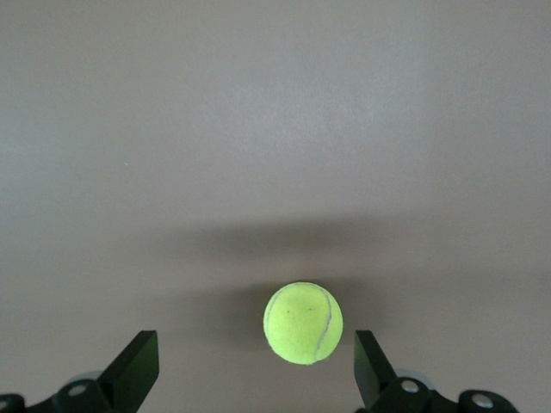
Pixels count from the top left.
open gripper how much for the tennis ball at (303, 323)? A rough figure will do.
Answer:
Approximately 7cm
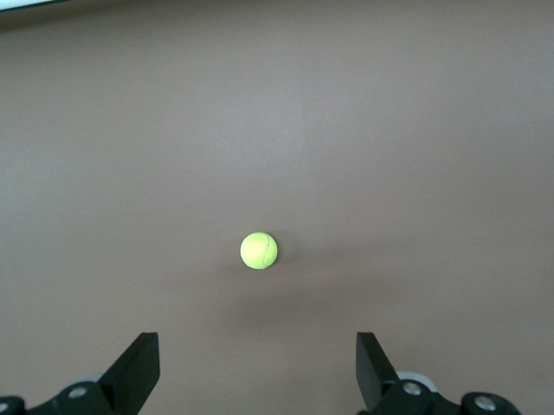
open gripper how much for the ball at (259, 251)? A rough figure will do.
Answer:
Approximately 7cm
